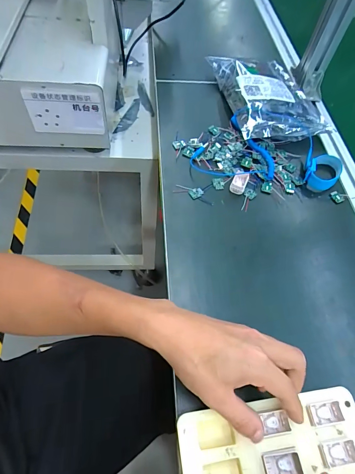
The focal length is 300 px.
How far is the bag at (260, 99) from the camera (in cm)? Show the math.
Edge pixels: (206, 58), (329, 129)
True span ≈ 27.3 cm
Span in pixels = √((329 - 206)² + (129 - 58)²) = 142 px
Distance = focal length · true span / span in pixels = 300 · 27.3 / 142 = 57.7 cm
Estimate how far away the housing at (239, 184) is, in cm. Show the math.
Edge pixels: (245, 173), (237, 195)
True span ≈ 3.6 cm
Span in pixels = √((245 - 237)² + (195 - 173)²) = 23 px
Distance = focal length · true span / span in pixels = 300 · 3.6 / 23 = 47.0 cm
